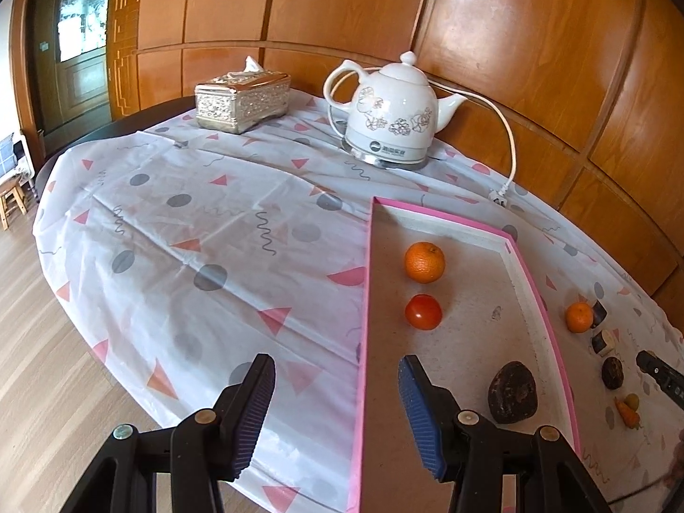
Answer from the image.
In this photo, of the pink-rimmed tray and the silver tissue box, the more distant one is the silver tissue box.
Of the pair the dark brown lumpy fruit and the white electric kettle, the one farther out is the white electric kettle.
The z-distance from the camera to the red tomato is 21.3 cm.
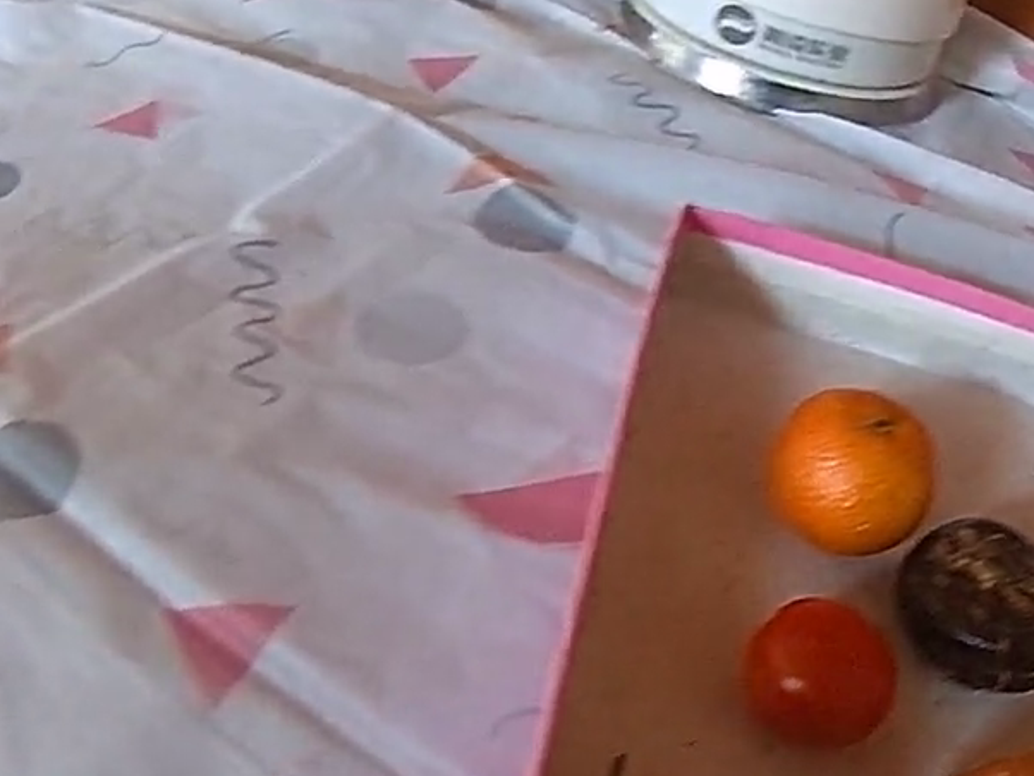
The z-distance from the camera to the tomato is 19.5 cm.
